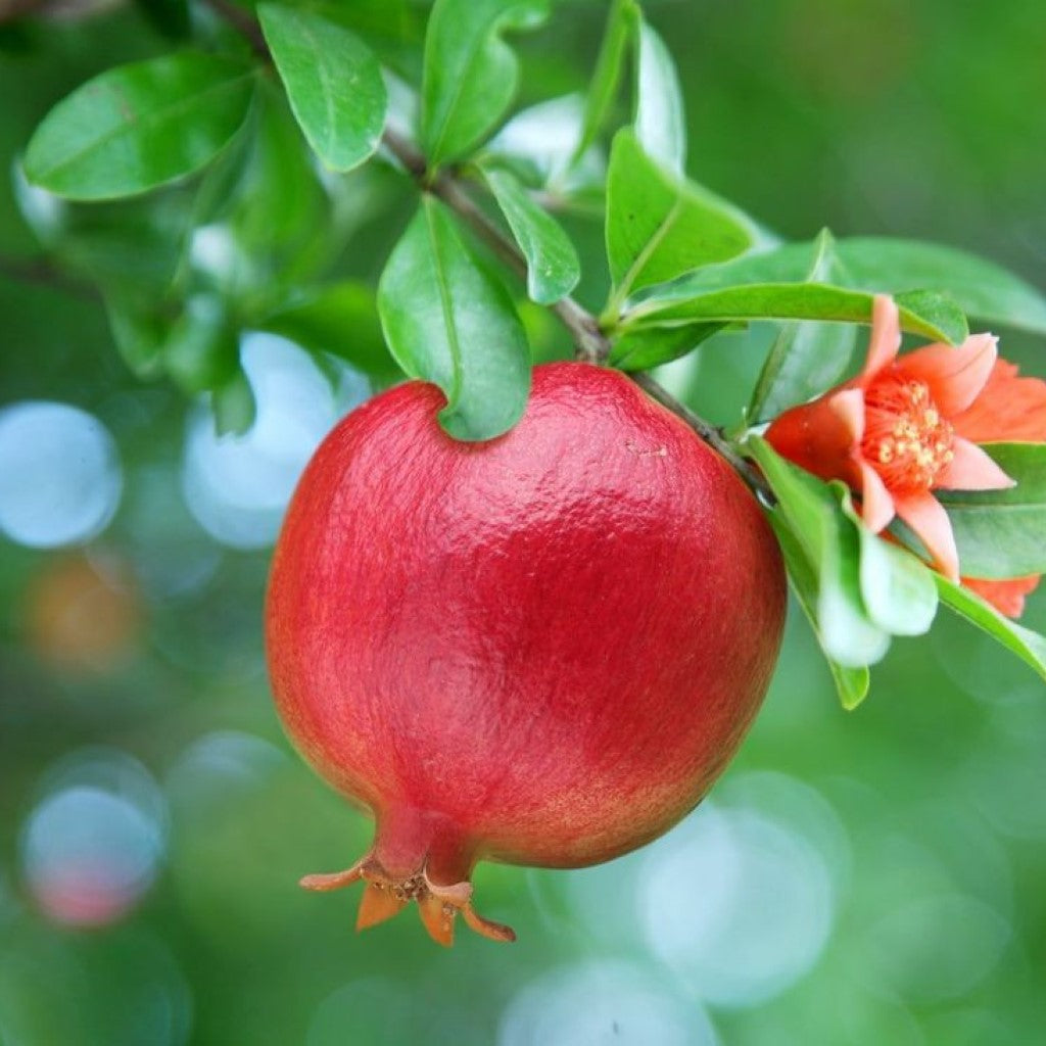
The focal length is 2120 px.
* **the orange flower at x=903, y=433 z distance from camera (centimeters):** 33.1
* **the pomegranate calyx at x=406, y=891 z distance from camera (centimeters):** 34.5
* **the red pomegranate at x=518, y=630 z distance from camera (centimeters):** 32.1
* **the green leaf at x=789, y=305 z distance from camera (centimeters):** 32.9
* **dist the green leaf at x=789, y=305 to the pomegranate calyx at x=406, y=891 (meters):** 0.113
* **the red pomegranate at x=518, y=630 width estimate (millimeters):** 79
